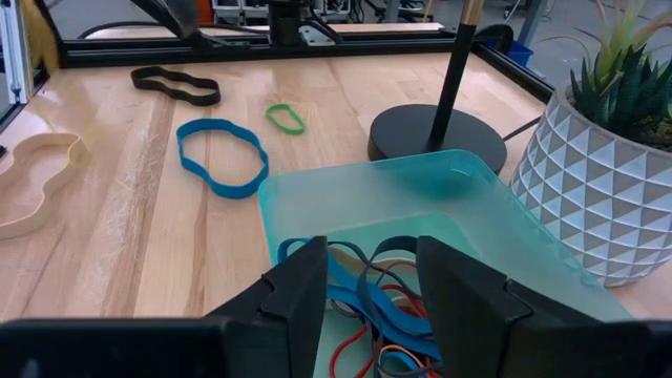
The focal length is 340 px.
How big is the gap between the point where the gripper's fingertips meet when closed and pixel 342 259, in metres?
0.159

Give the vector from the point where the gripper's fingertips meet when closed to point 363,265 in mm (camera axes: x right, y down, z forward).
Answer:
(8, 37, 150)

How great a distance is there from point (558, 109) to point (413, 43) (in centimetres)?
44.9

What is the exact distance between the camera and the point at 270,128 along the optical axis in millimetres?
426

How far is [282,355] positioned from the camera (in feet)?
0.185

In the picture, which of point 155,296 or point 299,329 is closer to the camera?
point 299,329

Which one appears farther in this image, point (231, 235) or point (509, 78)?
point (509, 78)

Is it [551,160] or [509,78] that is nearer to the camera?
[551,160]

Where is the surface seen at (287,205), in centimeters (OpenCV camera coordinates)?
(-4.6, 1.1, 30.6)

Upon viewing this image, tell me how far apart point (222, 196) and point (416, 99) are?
0.321 m

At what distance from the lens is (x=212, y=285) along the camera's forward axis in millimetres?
260

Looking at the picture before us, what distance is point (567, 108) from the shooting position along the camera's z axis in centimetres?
23.8

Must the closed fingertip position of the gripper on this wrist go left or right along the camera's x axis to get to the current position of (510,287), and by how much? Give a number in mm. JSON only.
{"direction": "right", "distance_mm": 25}

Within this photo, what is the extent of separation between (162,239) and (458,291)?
10.90 inches

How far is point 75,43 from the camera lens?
54.2 cm

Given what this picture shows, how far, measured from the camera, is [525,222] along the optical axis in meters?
0.287

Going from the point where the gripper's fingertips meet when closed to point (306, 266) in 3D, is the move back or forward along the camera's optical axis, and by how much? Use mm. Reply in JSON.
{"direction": "back", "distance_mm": 27}

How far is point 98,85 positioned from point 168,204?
0.973 ft

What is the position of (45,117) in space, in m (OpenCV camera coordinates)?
(-0.363, -0.093, 0.419)

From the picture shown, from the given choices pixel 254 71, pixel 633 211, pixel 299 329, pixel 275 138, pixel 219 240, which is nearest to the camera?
pixel 299 329

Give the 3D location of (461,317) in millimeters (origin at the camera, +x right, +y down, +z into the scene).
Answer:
(27, 28, 76)

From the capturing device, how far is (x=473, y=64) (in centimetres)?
62.0

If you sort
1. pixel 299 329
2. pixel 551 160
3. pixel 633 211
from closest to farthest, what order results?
pixel 299 329, pixel 633 211, pixel 551 160

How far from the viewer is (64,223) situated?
0.297 metres

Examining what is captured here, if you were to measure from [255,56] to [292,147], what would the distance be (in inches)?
10.59

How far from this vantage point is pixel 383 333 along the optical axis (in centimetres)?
21.7

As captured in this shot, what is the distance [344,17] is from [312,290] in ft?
7.344
